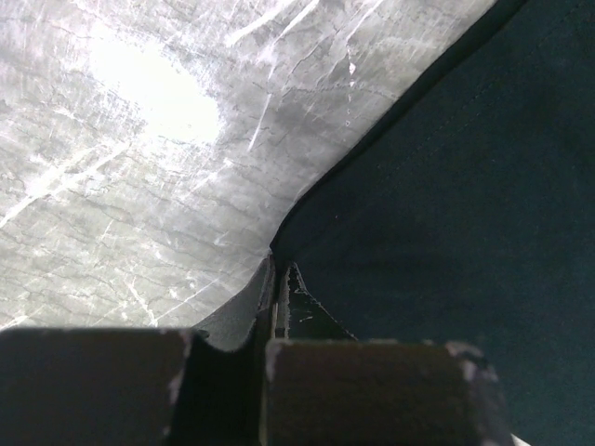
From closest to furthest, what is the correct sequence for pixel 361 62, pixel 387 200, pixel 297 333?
1. pixel 297 333
2. pixel 361 62
3. pixel 387 200

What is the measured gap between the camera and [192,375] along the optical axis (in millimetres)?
39

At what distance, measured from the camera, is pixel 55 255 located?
0.476ft

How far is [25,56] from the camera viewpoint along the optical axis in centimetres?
11.0

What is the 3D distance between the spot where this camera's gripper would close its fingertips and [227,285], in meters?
0.03

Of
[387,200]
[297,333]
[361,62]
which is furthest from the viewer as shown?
[387,200]

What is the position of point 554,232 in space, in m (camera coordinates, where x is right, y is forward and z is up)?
(0.106, 0.148, -0.003)

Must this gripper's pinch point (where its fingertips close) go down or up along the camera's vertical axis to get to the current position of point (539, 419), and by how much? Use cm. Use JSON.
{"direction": "down", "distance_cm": 9.4}

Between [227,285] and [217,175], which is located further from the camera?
[227,285]

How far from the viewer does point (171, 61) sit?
0.11 meters

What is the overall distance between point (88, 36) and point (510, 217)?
16.1cm

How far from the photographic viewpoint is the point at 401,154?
0.428 feet

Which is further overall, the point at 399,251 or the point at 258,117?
the point at 399,251

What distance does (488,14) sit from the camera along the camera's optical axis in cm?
11.0

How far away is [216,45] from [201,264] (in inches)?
3.26

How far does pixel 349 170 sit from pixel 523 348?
13.4 cm

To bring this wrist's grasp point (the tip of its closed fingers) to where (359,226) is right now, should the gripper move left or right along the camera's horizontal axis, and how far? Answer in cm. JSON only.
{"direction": "right", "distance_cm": 3.1}

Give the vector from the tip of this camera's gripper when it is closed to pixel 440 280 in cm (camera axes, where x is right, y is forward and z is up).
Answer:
(6.9, 0.8, -0.6)

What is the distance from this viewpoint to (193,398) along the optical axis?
0.04m

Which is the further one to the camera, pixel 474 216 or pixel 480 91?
pixel 474 216

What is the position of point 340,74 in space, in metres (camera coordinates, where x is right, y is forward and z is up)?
(0.014, 0.117, 0.048)

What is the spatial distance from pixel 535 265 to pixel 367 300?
7.4cm

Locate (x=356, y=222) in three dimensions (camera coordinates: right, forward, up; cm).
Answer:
(2.4, 14.3, 0.1)

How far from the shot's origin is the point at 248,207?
5.45 inches

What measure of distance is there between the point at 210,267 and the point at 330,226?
0.05m

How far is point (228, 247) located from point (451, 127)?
3.71 inches

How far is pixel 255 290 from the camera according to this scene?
0.350 feet
